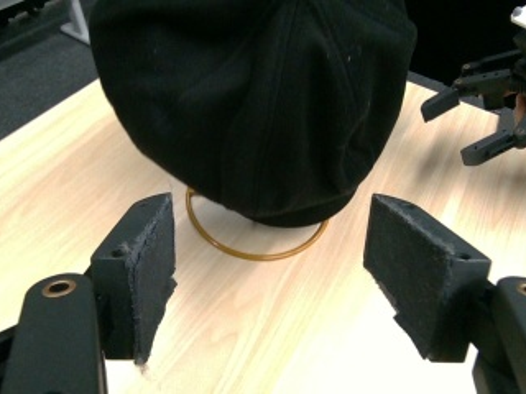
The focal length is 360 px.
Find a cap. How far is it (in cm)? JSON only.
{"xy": [253, 99], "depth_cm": 19.1}
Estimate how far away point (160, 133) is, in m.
0.217
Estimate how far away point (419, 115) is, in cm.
49.0
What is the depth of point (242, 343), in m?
0.306
